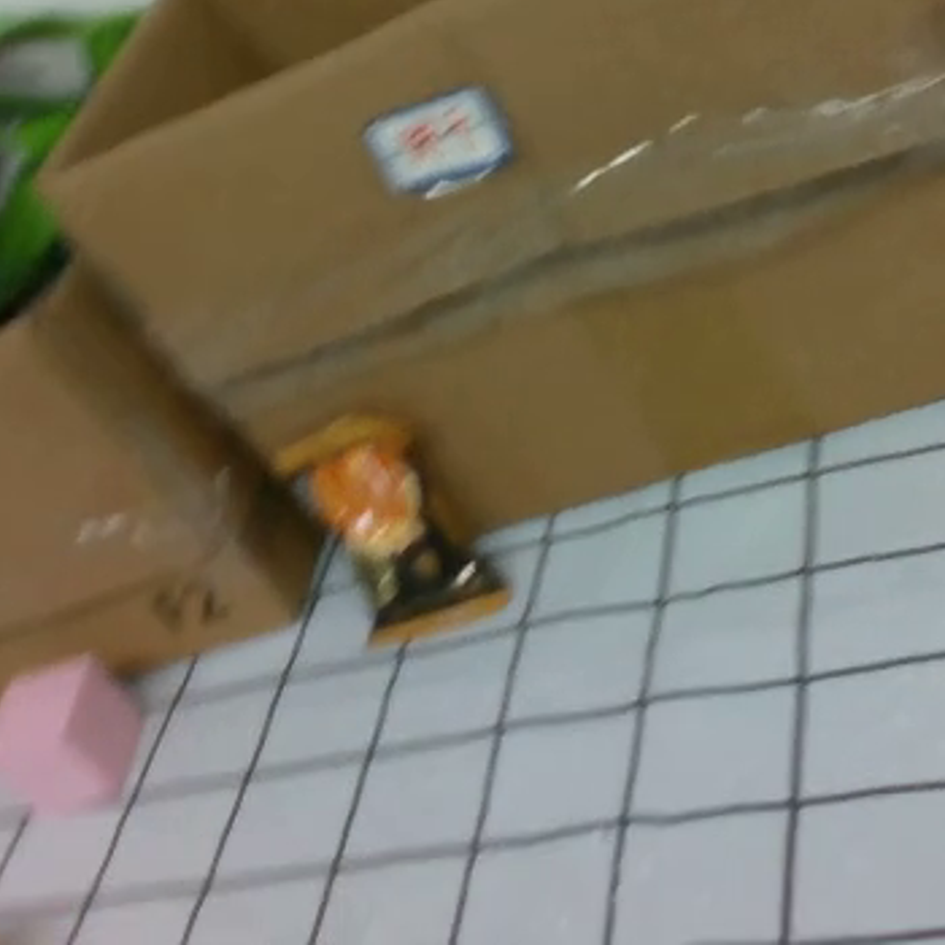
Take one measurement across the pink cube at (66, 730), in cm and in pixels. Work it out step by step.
Real span ≈ 5.1 cm
Edge pixels: (35, 805), (96, 661)
Apparent span = sqrt((96 - 35)^2 + (805 - 661)^2) = 156 px
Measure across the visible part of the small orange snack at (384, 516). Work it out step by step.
Real span ≈ 7.7 cm
Edge pixels: (333, 422), (446, 628)
Apparent span = sqrt((446 - 333)^2 + (628 - 422)^2) = 235 px
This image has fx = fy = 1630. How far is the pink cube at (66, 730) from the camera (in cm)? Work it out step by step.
Depth = focal length * real span / apparent span = 1630 * 5.1 / 156 = 53.3 cm
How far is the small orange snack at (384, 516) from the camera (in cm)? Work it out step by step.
Depth = focal length * real span / apparent span = 1630 * 7.7 / 235 = 53.4 cm
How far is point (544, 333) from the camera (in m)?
0.499
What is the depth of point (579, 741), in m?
0.472
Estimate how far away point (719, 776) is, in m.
0.438
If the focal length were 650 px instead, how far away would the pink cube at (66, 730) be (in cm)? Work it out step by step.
Depth = focal length * real span / apparent span = 650 * 5.1 / 156 = 21.2 cm
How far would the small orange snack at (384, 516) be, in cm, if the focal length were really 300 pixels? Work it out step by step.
Depth = focal length * real span / apparent span = 300 * 7.7 / 235 = 9.8 cm
